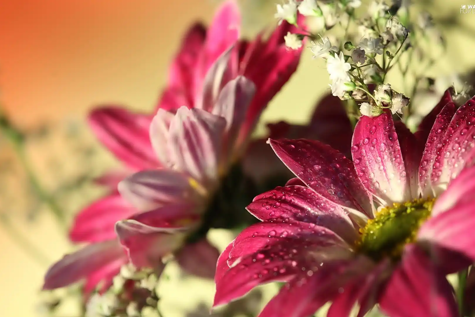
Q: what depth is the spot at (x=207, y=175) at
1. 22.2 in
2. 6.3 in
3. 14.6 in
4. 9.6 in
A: 2. 6.3 in
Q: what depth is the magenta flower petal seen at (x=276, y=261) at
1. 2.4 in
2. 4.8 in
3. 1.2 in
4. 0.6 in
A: 2. 4.8 in
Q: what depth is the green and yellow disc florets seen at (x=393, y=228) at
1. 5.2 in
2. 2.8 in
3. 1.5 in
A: 1. 5.2 in
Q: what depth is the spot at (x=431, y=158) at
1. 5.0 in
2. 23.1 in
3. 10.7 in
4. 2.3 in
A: 1. 5.0 in
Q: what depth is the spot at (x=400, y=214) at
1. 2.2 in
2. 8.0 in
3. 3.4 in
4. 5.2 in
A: 4. 5.2 in
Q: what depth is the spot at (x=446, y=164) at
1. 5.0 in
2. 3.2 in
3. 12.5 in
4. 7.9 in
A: 1. 5.0 in
